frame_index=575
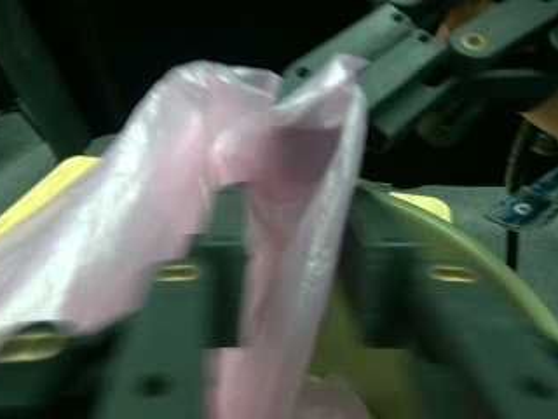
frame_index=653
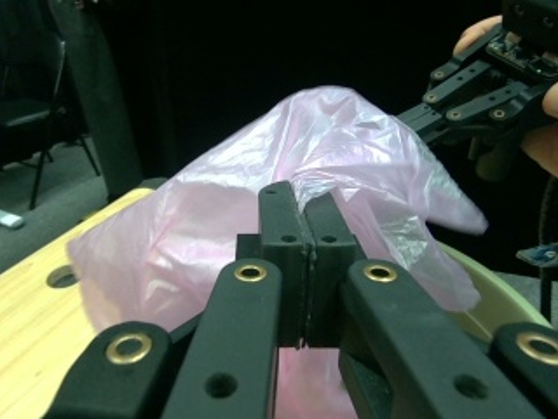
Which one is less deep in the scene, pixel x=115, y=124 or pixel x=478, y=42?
pixel x=478, y=42
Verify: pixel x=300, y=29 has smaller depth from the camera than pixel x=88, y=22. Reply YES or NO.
YES.
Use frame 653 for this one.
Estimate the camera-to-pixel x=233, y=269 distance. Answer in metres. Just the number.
0.075
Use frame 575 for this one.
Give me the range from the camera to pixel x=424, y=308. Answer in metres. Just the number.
0.071
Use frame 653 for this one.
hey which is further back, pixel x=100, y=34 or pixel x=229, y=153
pixel x=100, y=34
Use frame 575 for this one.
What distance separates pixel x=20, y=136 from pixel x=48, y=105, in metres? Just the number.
0.838
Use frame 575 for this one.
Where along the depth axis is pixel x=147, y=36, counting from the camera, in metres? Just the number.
1.127
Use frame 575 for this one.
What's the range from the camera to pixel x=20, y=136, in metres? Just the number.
1.949
